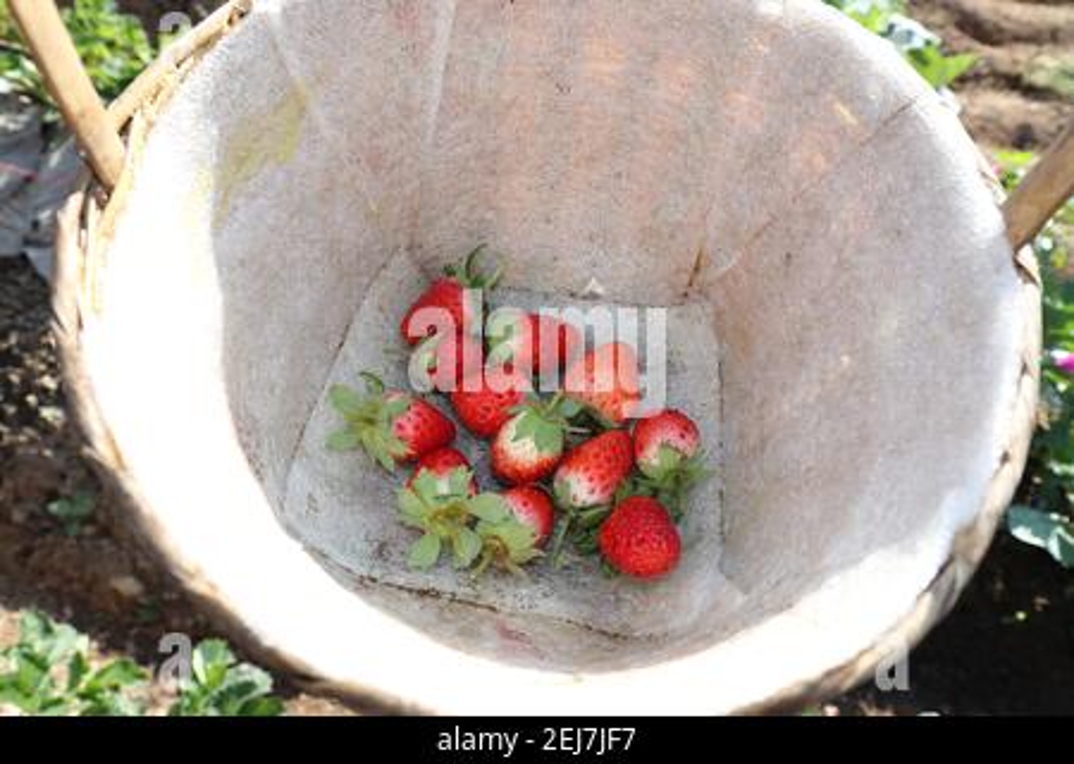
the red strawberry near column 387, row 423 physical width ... 30 millimeters
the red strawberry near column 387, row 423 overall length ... 52 millimeters
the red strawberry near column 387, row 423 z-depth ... 874 millimeters
